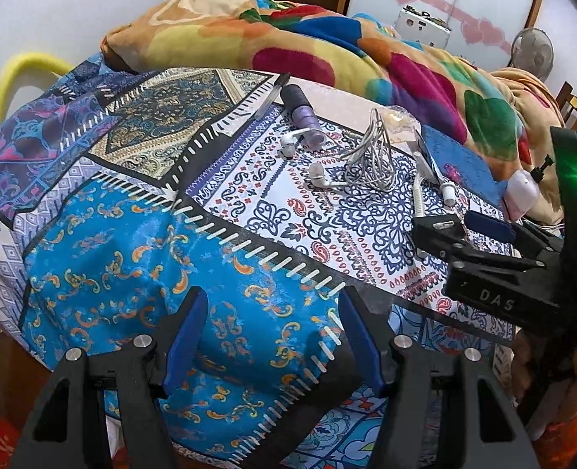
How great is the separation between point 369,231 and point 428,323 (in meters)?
0.08

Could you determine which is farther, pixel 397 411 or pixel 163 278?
pixel 163 278

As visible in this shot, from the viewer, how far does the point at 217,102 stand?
0.26m

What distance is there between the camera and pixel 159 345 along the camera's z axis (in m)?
0.07

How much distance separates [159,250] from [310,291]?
103 millimetres

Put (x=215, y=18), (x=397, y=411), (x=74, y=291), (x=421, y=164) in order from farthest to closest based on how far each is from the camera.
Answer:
(x=215, y=18)
(x=421, y=164)
(x=74, y=291)
(x=397, y=411)

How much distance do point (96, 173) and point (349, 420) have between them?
30.9 cm

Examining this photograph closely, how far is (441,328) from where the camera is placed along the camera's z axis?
0.15m

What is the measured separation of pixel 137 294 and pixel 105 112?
10.17 inches

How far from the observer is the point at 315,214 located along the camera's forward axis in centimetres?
19.0

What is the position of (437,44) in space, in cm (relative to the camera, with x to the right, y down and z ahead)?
(98.2, -119.2, 106.5)

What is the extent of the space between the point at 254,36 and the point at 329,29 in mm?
161

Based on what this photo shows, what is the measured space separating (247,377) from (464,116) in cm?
49.7

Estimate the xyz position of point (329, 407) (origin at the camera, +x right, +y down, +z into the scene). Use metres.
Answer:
(0.032, 0.125, 0.151)

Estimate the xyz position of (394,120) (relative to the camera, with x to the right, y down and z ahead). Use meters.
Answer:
(0.134, -0.139, 0.273)

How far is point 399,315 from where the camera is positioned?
0.515ft

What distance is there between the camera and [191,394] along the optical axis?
0.509ft

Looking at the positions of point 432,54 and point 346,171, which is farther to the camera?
point 432,54

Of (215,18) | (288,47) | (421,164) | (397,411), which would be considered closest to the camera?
(397,411)

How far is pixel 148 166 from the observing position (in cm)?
19.6

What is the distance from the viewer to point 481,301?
0.10 metres

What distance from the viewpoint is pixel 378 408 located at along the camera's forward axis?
14.4 cm

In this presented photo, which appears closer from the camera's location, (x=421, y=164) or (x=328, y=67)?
(x=421, y=164)
